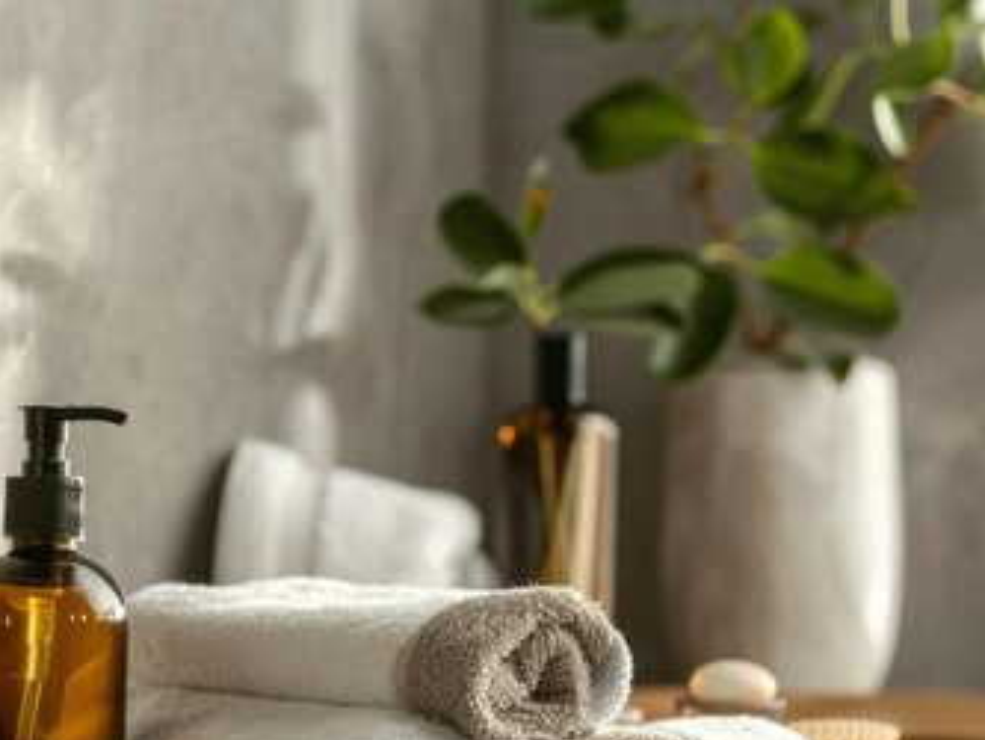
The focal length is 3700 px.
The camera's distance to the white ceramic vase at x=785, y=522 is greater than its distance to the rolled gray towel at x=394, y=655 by 2.7 feet.
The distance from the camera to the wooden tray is 6.1 feet.
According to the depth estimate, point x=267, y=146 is 6.7 feet from the camera.
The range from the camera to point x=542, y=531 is 6.9 feet.
